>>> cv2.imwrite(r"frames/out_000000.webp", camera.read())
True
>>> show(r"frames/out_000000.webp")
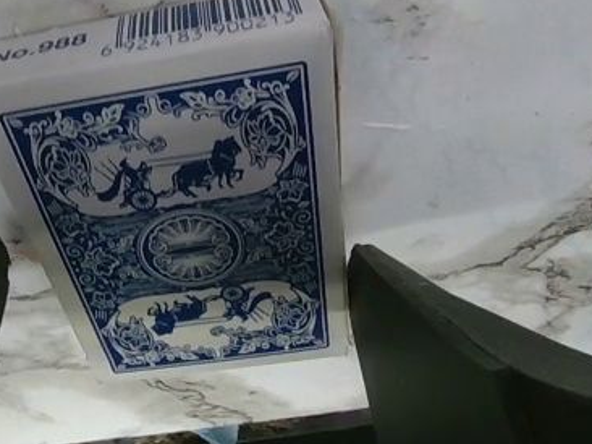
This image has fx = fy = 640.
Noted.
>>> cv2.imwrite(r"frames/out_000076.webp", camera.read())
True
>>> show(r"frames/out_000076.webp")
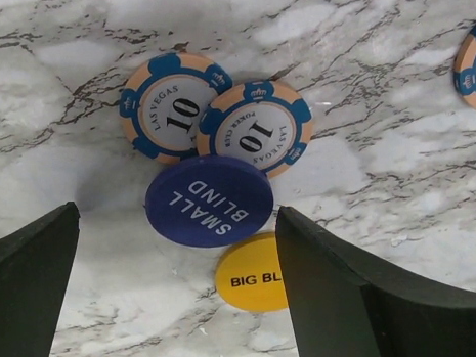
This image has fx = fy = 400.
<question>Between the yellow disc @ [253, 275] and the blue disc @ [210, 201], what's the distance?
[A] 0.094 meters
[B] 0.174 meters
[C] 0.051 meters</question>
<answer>C</answer>
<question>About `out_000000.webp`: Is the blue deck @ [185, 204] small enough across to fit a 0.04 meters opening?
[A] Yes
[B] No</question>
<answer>B</answer>
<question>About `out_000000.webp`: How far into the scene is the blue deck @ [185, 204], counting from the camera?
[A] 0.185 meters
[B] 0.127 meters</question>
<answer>B</answer>
